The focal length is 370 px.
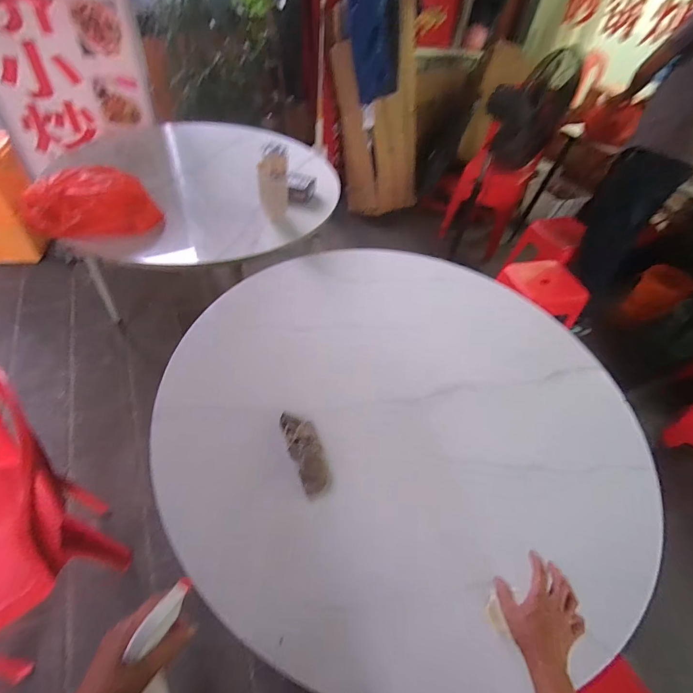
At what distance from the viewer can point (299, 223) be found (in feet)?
4.420

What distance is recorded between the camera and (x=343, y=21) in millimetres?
2058

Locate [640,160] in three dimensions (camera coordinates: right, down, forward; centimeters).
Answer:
(128.3, -81.3, 166.8)

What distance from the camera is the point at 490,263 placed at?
7.632 ft

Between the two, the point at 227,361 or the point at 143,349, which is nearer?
the point at 227,361

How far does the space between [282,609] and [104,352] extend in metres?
1.521

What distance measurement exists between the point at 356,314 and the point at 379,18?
1971 mm

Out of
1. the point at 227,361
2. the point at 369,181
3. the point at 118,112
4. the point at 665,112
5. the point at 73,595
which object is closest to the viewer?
the point at 227,361

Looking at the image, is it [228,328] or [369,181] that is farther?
[369,181]

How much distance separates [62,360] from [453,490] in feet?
5.747

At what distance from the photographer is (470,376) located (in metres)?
0.932

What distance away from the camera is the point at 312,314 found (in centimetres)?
103.2

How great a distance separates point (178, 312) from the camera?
6.883 ft

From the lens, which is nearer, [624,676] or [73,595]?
[624,676]

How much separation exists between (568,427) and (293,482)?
2.127 ft

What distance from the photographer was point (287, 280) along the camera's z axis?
3.472 ft

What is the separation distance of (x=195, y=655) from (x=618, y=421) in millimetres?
1268

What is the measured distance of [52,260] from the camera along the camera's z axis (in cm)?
202.5

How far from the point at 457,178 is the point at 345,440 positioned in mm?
2286

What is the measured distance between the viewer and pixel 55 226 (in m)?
1.059

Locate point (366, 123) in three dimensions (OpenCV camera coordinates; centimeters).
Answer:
(11.9, -137.0, 228.9)

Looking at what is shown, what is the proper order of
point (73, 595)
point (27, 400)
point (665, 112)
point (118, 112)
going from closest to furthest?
1. point (73, 595)
2. point (27, 400)
3. point (665, 112)
4. point (118, 112)

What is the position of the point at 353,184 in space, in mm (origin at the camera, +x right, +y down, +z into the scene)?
(43, -1120, 2554)
